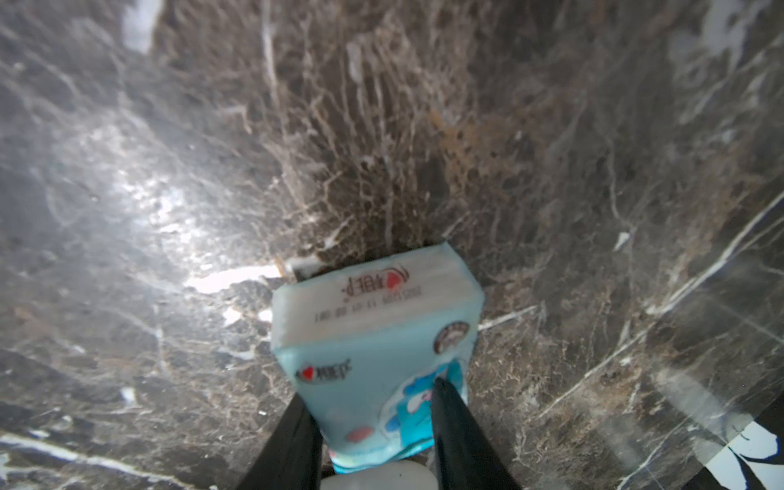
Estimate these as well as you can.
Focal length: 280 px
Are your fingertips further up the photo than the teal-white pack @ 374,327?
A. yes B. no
B
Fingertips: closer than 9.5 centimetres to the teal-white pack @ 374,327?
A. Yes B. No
A
